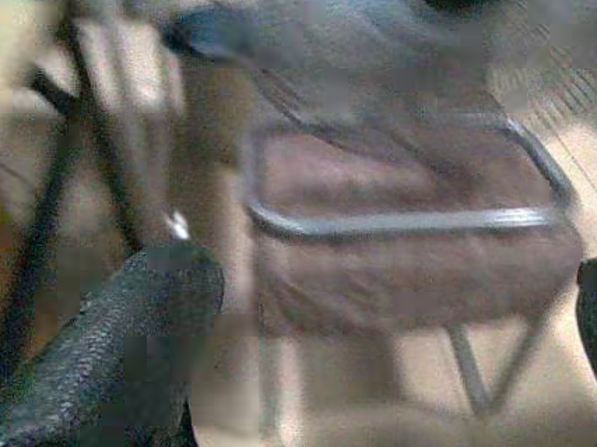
Q1. Please report the distance between the lens and pixel (x=492, y=217). (in cm) Roughly is fine.
A1. 60

Q2. i need the depth for pixel (x=537, y=144)
(in cm) Roughly is fine.
A2. 67

Q3. I'd like the distance from the camera to pixel (x=116, y=330). (in cm) Roughly is fine.
A3. 7

Q4. Pixel (x=347, y=192) — depth, in cm? Roughly is fine.
A4. 63

Q5. Taking 26 centimetres as the threshold, is pixel (x=477, y=294) beyond it from the camera? Return a boolean.
A5. true

Q6. In three-dimensional space, how far apart are pixel (x=450, y=274) and pixel (x=347, y=192), in cm? Roughly is fine.
A6. 15

Q7. If I'm looking through this camera, how far away is pixel (x=450, y=274), in cm? Roughly is fine.
A7. 62

Q8. If I drew a straight line from pixel (x=492, y=217) to pixel (x=116, y=330), how long would it be, in cm? Roughly is fine.
A8. 58

